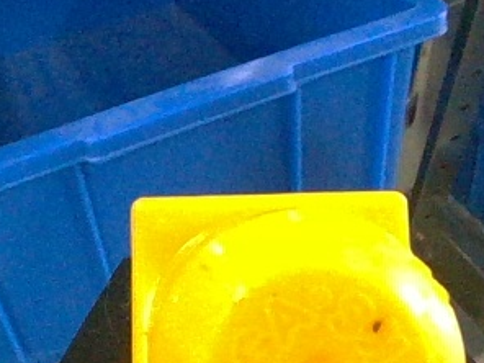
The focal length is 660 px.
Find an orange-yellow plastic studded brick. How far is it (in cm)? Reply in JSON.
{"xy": [298, 350], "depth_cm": 6.1}
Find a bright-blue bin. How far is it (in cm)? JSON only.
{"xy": [77, 53], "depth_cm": 77.2}
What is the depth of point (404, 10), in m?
0.407
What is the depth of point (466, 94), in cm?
70.9
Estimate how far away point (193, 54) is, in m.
0.738
